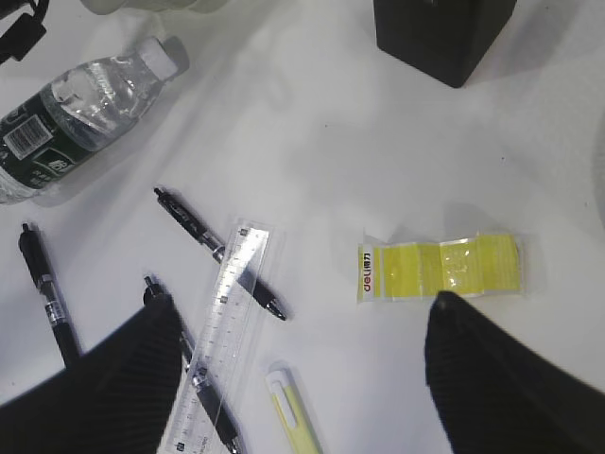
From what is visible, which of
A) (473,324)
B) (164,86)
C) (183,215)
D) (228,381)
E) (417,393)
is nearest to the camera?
(473,324)

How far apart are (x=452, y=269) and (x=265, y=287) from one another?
132 mm

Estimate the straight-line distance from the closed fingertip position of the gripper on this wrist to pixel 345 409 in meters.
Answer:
0.220

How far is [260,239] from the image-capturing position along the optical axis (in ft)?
1.145

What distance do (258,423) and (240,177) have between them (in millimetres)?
180

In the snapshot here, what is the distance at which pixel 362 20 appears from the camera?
375mm

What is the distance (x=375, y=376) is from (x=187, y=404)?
0.434ft

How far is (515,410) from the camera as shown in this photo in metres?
0.075

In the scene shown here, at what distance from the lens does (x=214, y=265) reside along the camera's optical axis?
354 mm

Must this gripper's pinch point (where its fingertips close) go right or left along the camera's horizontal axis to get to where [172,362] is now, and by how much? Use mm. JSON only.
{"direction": "left", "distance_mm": 31}

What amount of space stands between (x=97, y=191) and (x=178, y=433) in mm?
204

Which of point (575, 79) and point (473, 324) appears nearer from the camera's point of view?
point (473, 324)

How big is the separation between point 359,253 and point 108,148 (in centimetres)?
23.9

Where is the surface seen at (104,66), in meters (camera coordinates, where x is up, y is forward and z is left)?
(0.111, 0.364, 0.156)

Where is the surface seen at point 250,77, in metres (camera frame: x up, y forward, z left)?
(0.110, 0.387, 0.045)

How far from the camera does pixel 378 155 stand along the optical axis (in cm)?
34.7

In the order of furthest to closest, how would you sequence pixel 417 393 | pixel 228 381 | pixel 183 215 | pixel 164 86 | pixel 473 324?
pixel 164 86 > pixel 183 215 > pixel 228 381 > pixel 417 393 > pixel 473 324

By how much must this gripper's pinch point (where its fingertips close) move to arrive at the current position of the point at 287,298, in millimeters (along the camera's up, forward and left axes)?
(-39, 215, 11)

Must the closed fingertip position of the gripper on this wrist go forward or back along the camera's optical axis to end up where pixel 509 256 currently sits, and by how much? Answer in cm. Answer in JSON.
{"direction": "forward", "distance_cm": 16.2}

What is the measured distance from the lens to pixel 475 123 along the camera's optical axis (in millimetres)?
336

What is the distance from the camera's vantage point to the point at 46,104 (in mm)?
353

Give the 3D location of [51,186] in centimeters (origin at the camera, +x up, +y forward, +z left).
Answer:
(1.9, 40.5, 21.9)

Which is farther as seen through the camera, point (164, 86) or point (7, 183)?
point (164, 86)

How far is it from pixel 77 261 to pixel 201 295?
0.115 m

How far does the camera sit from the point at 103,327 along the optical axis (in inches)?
14.26

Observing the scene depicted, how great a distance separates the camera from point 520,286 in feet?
0.911

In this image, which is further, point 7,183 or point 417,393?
point 7,183
